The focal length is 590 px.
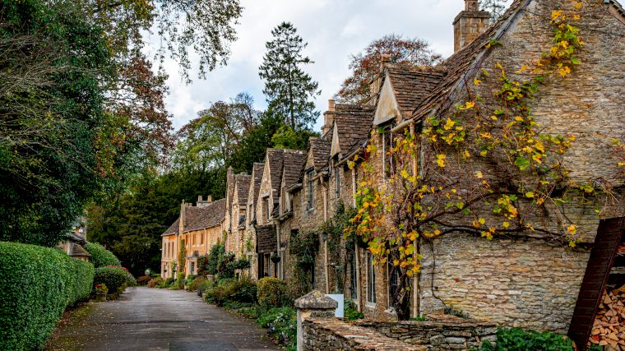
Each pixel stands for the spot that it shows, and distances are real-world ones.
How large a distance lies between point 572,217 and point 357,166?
7.15 metres

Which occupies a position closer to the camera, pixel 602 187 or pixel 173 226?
pixel 602 187

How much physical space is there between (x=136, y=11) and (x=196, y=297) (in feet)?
98.2

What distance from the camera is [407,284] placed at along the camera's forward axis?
14.9m

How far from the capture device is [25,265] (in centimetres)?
1266

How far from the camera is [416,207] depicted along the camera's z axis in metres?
14.4

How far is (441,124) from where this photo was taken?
14.5 metres

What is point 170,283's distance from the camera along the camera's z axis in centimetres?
6912

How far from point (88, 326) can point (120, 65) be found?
9.94 meters

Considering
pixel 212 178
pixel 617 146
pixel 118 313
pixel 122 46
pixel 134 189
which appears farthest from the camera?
pixel 212 178

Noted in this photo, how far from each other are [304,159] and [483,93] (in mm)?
14488

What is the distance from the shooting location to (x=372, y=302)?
715 inches

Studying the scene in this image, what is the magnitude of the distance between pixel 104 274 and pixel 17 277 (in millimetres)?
29113

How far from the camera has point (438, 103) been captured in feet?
48.2

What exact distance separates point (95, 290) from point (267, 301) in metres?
15.3

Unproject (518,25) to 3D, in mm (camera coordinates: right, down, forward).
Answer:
(5308, -3878, 15266)

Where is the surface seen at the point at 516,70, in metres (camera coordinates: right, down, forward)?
(5.25, -2.70, 15.21)

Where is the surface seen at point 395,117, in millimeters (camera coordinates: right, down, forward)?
(2280, -1611, 16344)

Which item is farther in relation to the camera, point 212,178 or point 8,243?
point 212,178

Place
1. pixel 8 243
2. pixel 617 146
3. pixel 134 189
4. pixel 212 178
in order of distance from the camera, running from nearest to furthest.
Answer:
pixel 8 243 → pixel 617 146 → pixel 134 189 → pixel 212 178

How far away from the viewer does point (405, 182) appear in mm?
15203

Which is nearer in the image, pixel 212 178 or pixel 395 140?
pixel 395 140

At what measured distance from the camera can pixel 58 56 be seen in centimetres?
1491
